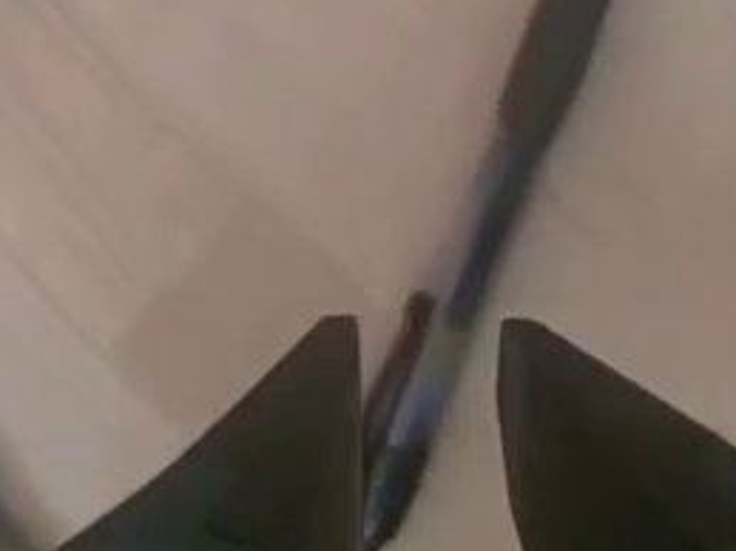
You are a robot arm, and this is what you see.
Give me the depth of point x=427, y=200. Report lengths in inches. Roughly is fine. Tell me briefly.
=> The distance from the camera to point x=427, y=200 is 6 in.
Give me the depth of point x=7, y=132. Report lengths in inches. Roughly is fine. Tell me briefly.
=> The distance from the camera to point x=7, y=132 is 7 in.
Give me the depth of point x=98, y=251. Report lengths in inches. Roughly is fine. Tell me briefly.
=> The distance from the camera to point x=98, y=251 is 7 in.
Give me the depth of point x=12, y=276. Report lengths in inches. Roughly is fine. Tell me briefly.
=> The distance from the camera to point x=12, y=276 is 7 in.
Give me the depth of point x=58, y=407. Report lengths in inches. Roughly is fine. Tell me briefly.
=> The distance from the camera to point x=58, y=407 is 7 in.
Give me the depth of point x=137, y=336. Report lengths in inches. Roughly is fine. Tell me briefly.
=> The distance from the camera to point x=137, y=336 is 7 in.
